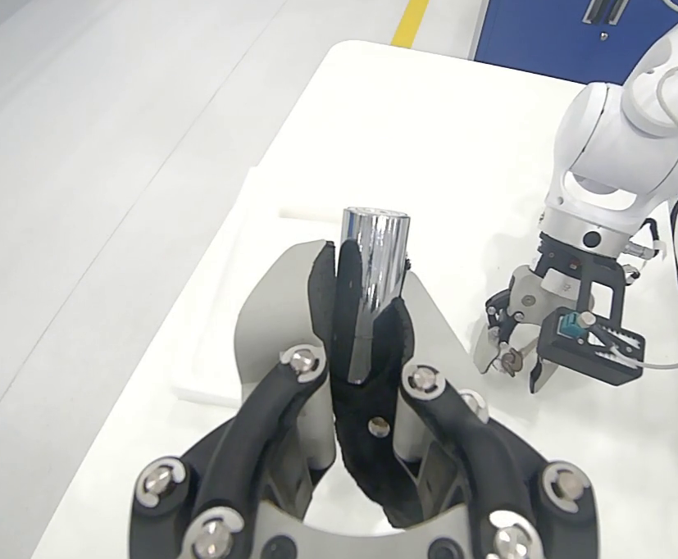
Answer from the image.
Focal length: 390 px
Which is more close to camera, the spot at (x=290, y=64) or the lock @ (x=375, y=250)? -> the lock @ (x=375, y=250)
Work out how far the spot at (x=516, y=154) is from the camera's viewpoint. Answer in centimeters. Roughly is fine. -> about 59 centimeters
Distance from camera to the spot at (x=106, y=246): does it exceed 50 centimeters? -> yes
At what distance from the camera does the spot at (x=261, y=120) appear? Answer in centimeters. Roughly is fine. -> about 157 centimeters
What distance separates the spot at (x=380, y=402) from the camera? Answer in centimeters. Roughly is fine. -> about 11 centimeters
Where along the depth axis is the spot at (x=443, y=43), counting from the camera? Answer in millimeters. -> about 1805 millimeters
